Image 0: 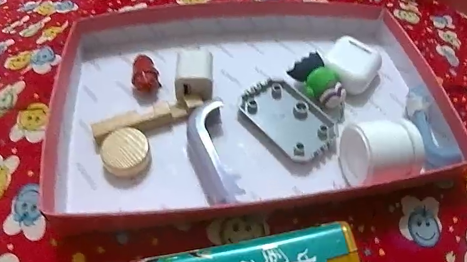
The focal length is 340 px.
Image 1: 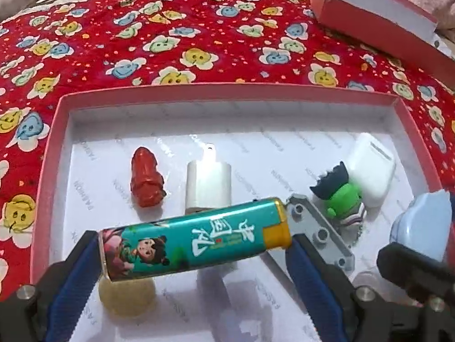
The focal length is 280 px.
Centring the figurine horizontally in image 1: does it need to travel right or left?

Right

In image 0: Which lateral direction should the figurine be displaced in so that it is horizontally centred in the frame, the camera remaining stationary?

Left

